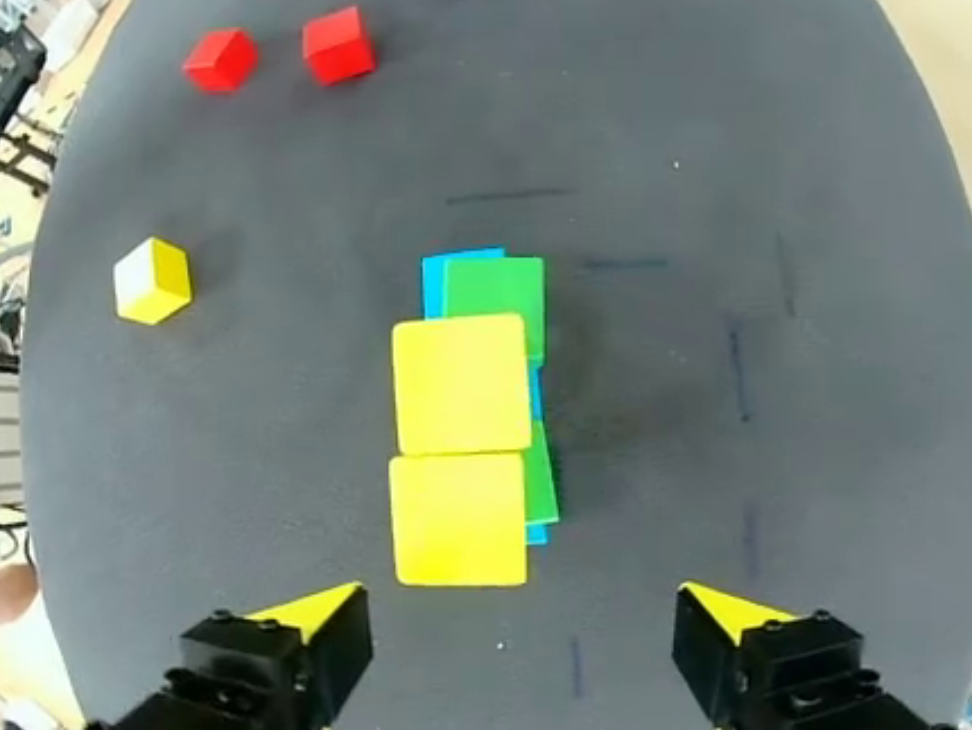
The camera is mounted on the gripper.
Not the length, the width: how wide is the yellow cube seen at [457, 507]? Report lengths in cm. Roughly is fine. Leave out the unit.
3
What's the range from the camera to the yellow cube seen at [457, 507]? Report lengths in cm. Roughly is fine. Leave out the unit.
10
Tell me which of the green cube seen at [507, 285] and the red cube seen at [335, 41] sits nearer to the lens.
green cube
